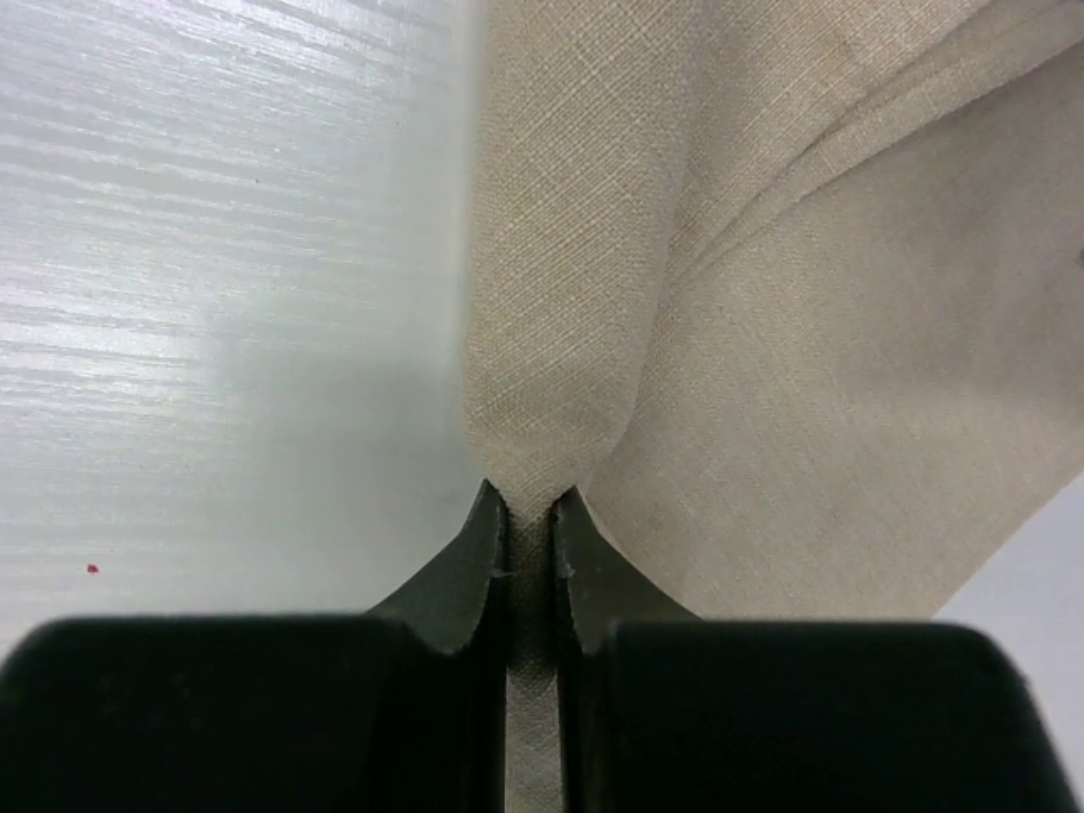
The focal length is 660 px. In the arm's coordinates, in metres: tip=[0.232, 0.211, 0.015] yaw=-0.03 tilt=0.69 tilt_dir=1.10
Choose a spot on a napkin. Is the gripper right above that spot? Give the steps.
Napkin: at (764, 339)
Going straight down, the gripper lands at: (515, 484)
Error right in the image ≈ 0.067 m
Error up in the image ≈ 0.031 m
Image right, in the arm's axes = (cos(yaw), sin(yaw)) = (cos(-0.03), sin(-0.03)) = (1.000, -0.030)
Image up, in the arm's axes = (-sin(yaw), cos(yaw)) = (0.030, 1.000)
Move = error right × image right + error up × image up = 0.067 × (1.000, -0.030) + 0.031 × (0.030, 1.000) = (0.068, 0.029) m
Goal = tip + move = (0.232, 0.211) + (0.068, 0.029) = (0.300, 0.240) m
Distance to move = √(0.068² + 0.029²) = 0.074 m
Lined up (within 0.02 m)? 0.074 ≥ 0.02, so no
